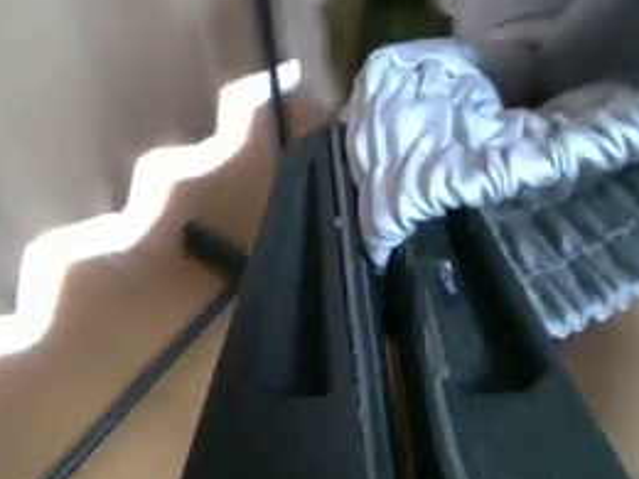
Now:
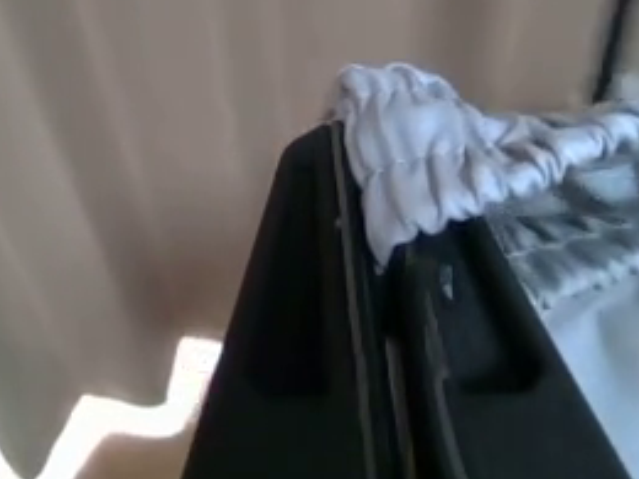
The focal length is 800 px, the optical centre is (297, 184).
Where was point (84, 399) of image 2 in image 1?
out of view
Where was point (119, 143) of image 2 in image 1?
out of view
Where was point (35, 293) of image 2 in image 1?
out of view
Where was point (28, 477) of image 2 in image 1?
out of view
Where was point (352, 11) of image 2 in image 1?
out of view
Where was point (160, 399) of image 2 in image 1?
out of view
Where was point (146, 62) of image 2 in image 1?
out of view
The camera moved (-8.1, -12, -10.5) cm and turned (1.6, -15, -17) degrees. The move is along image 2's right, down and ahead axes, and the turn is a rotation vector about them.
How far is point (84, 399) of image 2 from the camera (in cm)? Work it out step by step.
Same point in image 1: out of view, so can't triangulate
Estimated depth ≈ 105.9 cm
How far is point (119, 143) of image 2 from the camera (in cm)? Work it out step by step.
Same point in image 1: out of view, so can't triangulate
Estimated depth ≈ 83.0 cm
